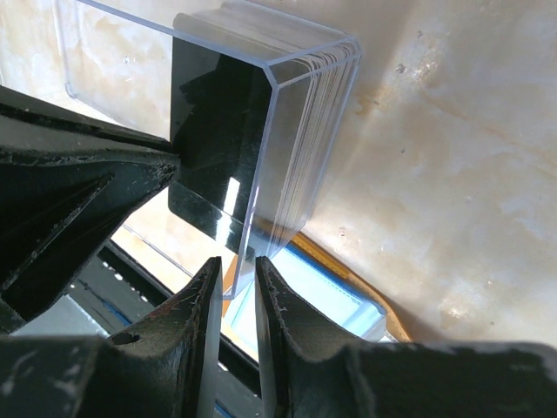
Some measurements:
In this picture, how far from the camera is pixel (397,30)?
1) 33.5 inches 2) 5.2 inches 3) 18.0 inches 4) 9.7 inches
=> 2
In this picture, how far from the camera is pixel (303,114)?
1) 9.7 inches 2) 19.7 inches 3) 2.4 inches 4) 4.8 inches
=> 4
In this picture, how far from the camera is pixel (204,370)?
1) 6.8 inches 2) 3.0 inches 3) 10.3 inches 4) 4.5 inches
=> 2
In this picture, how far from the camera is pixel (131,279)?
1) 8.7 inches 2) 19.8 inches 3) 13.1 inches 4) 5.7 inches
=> 3
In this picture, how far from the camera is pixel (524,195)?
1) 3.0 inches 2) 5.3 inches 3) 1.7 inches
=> 2
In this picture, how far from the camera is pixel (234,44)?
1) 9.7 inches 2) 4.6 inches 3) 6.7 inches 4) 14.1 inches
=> 2
